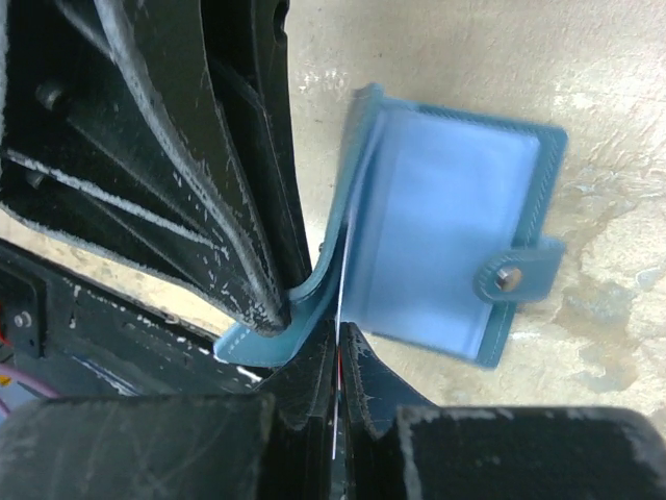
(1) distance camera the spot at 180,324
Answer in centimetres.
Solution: 30.4 centimetres.
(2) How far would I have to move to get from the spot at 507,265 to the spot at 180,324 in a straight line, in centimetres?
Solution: 21.8 centimetres.
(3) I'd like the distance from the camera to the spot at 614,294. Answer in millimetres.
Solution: 171 millimetres.
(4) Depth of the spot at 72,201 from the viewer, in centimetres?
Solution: 11.8 centimetres.
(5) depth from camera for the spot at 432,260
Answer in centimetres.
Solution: 19.0 centimetres.
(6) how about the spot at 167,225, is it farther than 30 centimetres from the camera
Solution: No.
